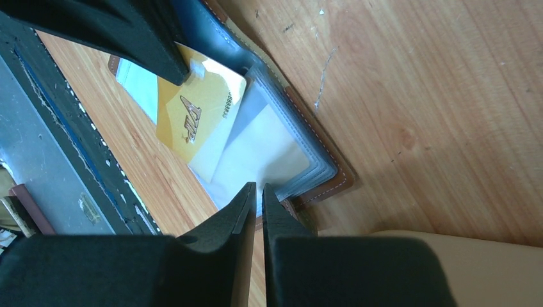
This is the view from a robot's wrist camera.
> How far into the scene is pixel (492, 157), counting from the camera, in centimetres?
Approx. 10.0 cm.
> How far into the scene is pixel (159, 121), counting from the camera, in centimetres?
Approx. 18.3 cm.
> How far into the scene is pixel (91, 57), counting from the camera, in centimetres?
Approx. 23.7 cm.
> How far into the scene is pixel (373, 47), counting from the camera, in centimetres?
Approx. 10.8 cm.
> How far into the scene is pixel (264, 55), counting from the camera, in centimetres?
Approx. 13.7 cm.
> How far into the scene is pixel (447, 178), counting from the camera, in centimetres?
Approx. 11.1 cm.
